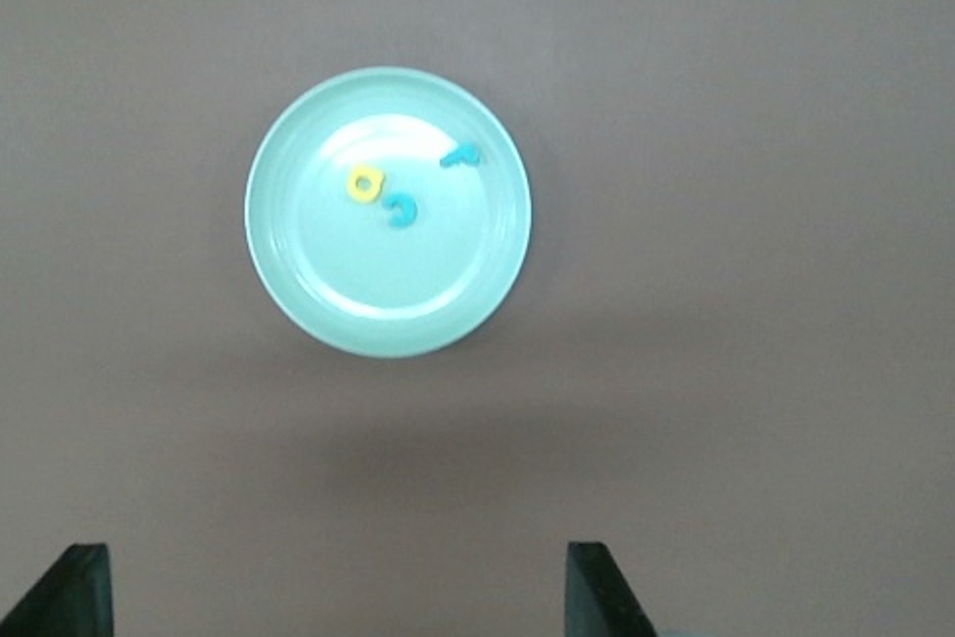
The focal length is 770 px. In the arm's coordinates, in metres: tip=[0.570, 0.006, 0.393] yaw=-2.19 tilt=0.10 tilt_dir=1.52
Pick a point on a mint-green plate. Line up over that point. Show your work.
Mint-green plate: pixel (347, 305)
Spot straight below the gripper: (424, 274)
Error right in the image ≈ -0.056 m
Error up in the image ≈ -0.021 m
Image right, in the arm's axes = (cos(yaw), sin(yaw)) = (cos(-2.19), sin(-2.19)) = (-0.580, -0.814)
Image up, in the arm's axes = (-sin(yaw), cos(yaw)) = (0.814, -0.580)
Move = error right × image right + error up × image up = -0.056 × (-0.580, -0.814) + (-0.021) × (0.814, -0.580) = (0.015, 0.058) m
Goal = tip + move = (0.570, 0.006) + (0.015, 0.058) = (0.585, 0.064) m
Distance to move = √(0.015² + 0.058²) = 0.060 m
Lined up before moving (within 0.02 m)? 0.060 ≥ 0.02, so no
